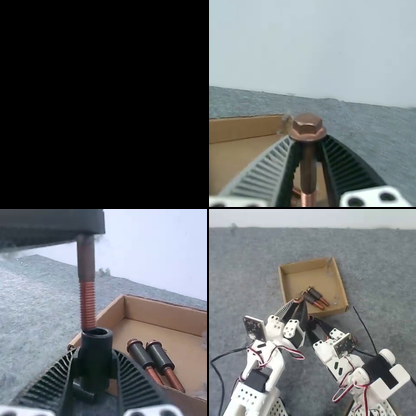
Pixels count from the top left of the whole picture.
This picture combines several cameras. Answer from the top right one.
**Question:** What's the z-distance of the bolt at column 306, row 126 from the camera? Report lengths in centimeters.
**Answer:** Approximately 11.3cm.

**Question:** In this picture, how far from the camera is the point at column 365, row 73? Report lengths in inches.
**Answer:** Maybe 24.9in.

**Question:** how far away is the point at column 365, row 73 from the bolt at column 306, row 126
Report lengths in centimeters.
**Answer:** Estimated: 55.5cm.

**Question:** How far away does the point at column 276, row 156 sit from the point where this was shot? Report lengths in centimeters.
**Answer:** It's 9.9cm away.

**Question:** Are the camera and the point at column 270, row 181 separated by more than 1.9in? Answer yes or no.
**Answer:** Yes.

